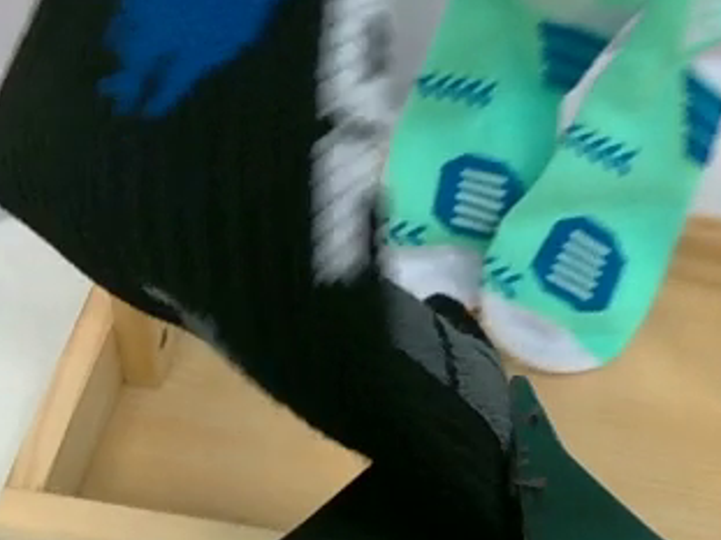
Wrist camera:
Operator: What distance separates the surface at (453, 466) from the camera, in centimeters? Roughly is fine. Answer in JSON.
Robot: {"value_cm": 9}
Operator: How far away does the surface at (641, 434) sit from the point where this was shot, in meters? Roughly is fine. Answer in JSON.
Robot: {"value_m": 0.45}
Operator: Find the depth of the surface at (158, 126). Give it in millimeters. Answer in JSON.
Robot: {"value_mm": 88}
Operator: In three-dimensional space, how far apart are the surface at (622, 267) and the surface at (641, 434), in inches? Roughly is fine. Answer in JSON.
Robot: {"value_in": 3}
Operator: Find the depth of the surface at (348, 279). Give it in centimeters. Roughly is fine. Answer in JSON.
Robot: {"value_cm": 9}
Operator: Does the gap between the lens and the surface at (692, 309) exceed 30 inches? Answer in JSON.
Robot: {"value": false}
